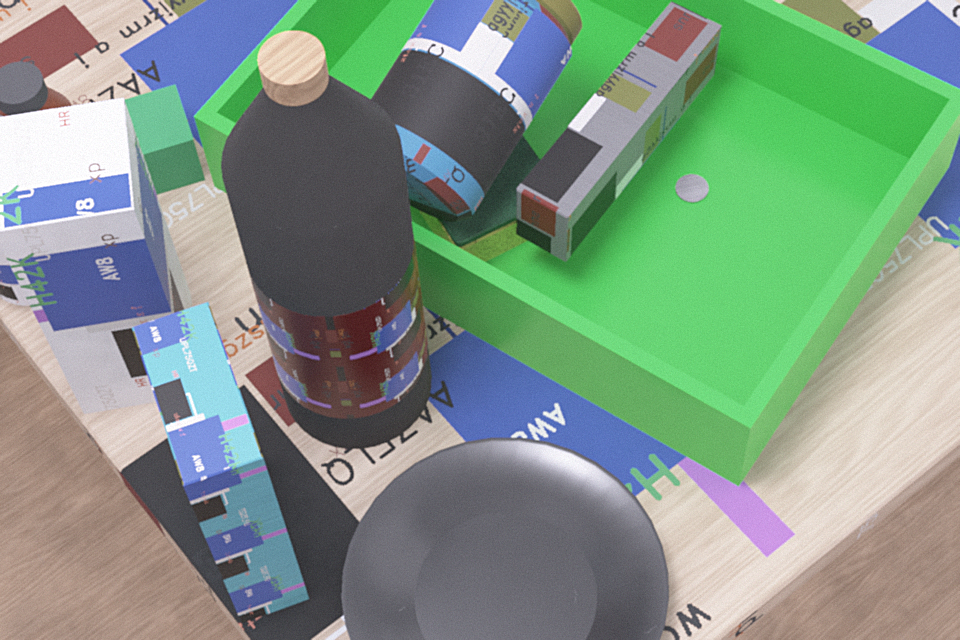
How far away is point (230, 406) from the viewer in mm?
879

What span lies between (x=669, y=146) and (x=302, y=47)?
1.290 ft

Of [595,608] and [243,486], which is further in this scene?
[595,608]

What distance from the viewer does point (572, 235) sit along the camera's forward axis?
1.064m

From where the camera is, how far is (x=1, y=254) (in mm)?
1069

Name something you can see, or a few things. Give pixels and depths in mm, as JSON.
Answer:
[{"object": "cube", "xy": [165, 139], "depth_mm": 1129}]

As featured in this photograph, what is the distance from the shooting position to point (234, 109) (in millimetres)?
1117

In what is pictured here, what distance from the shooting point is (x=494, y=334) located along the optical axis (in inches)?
42.74

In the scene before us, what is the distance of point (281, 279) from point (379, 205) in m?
0.071

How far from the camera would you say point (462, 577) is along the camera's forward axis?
102.4cm

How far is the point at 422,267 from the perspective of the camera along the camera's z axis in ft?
3.519

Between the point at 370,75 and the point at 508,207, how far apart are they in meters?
0.160

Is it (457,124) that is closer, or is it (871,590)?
(457,124)

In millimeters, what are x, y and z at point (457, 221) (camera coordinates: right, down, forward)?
(-13, -59, 1098)

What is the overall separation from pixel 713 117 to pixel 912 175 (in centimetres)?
15.8

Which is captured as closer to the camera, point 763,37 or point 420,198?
point 420,198

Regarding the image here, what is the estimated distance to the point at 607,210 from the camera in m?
1.141

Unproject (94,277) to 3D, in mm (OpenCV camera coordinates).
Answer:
(-201, -22, 963)
